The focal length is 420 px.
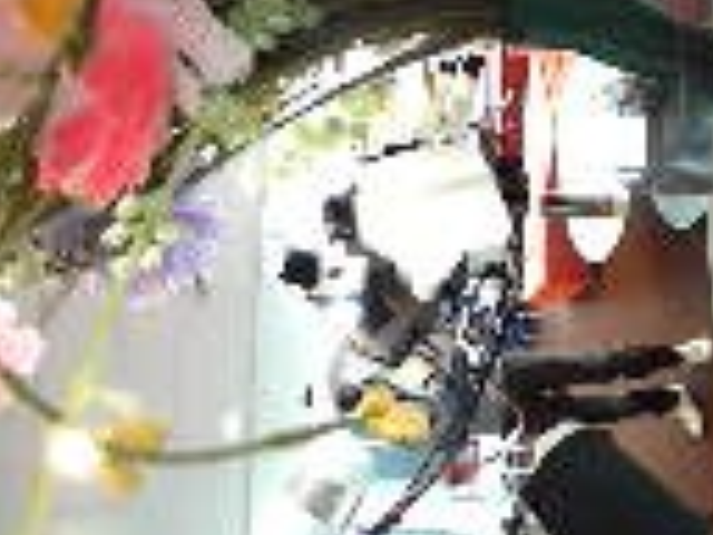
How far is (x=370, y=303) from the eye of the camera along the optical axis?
31.2 cm

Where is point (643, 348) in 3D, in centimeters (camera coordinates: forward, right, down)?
(153.7, 119.6, 29.9)

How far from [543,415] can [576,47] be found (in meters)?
1.891

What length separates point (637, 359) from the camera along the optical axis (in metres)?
1.520

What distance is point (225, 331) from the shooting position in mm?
2871

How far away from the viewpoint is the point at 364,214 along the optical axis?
317mm

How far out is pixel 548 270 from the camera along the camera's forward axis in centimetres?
278.7

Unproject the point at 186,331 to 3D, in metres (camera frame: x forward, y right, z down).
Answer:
(2.444, -1.039, 0.374)

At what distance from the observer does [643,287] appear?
2006 mm

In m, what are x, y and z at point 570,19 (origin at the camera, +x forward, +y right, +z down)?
(0.082, 0.047, -0.056)

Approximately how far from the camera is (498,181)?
31.7 cm

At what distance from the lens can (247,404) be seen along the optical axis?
311.0 cm

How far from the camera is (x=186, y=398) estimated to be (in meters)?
2.402
